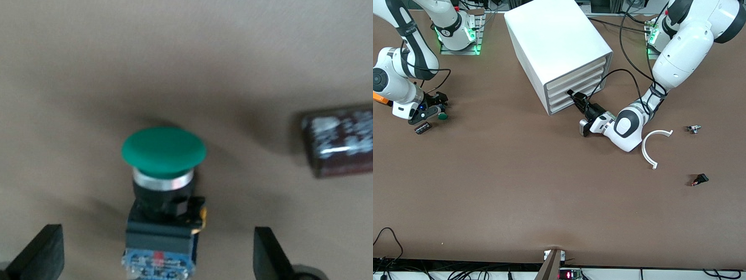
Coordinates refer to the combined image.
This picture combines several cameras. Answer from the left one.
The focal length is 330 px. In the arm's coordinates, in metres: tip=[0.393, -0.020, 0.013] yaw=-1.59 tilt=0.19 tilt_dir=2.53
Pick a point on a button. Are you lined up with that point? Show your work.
Button: pixel (163, 204)
Where the gripper would land: (161, 235)
Gap right in the image: about 0.004 m
Gap up in the image: about 0.023 m
Image right, in the arm's axes = (cos(yaw), sin(yaw)) = (cos(-1.59), sin(-1.59)) = (-0.019, -1.000)
Image up, in the arm's axes = (-sin(yaw), cos(yaw)) = (1.000, -0.019)
Move = gap right * image right + gap up * image up = 0.004 * (-0.019, -1.000) + 0.023 * (1.000, -0.019) = (0.023, -0.004) m
New position = tip + move = (0.393, -0.020) + (0.023, -0.004) = (0.416, -0.024) m
Length of the move = sqrt(0.023^2 + (-0.004)^2) = 0.023 m
Lined up (within 0.02 m)? 0.023 >= 0.02, so no
